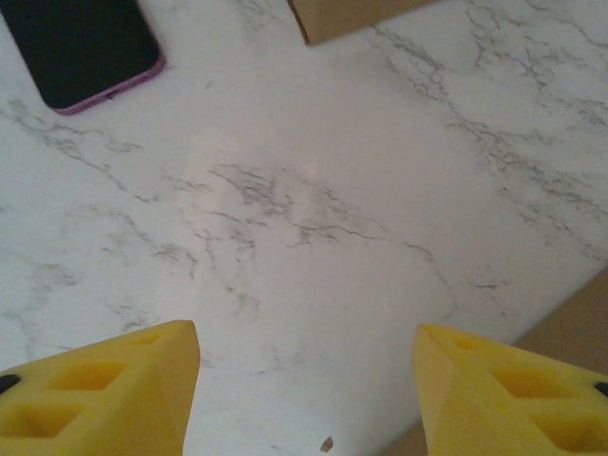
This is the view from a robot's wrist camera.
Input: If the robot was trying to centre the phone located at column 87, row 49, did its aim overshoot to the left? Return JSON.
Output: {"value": "no"}
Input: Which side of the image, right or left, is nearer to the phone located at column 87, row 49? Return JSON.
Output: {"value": "left"}
